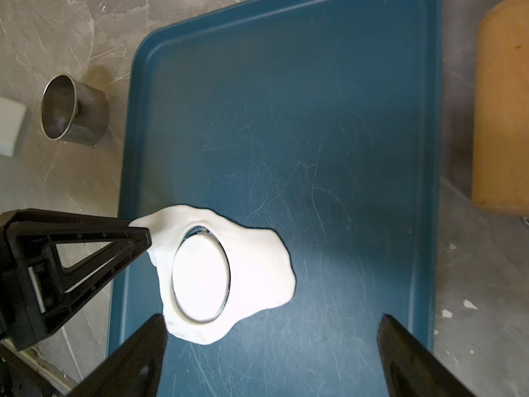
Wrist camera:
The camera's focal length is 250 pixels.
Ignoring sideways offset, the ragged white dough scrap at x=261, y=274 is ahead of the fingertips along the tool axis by 7.7 centimeters.
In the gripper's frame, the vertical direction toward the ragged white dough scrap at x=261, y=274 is down.
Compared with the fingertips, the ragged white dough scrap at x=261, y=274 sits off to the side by 0.6 centimeters left.
